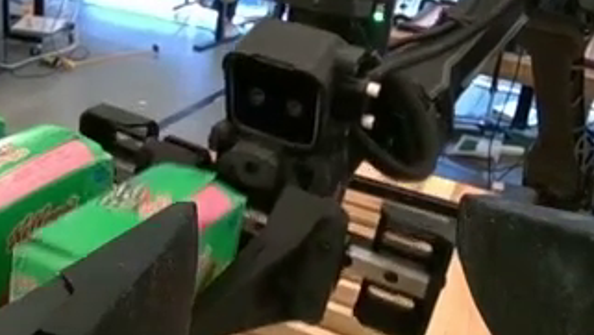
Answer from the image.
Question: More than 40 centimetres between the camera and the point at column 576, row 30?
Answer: Yes.

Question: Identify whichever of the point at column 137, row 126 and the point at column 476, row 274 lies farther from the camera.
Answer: point at column 137, row 126

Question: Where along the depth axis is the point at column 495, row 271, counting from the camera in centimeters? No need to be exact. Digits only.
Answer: 9

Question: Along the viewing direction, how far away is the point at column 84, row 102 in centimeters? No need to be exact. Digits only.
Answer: 329

